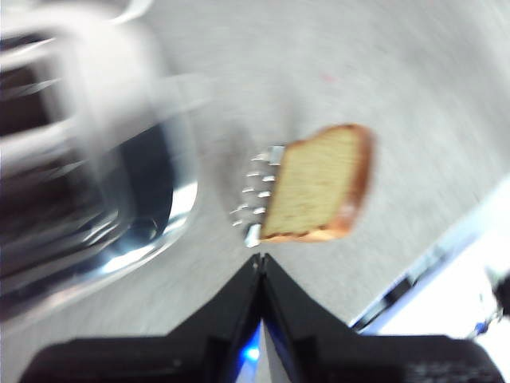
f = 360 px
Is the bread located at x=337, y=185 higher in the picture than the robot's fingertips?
Yes.
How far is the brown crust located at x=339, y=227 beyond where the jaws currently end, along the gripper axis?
The brown crust located at x=339, y=227 is 14.1 centimetres ahead.
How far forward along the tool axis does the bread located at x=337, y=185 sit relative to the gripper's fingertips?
About 16.3 centimetres.
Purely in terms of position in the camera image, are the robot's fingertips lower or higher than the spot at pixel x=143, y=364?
In the camera image, the robot's fingertips appear higher than the spot at pixel x=143, y=364.
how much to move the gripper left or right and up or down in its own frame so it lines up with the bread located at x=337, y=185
Shift 6.2 centimetres right and 2.6 centimetres down.
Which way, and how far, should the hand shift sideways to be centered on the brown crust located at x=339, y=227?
It's 6.1 centimetres right.
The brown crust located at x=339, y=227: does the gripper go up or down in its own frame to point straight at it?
Shift down.
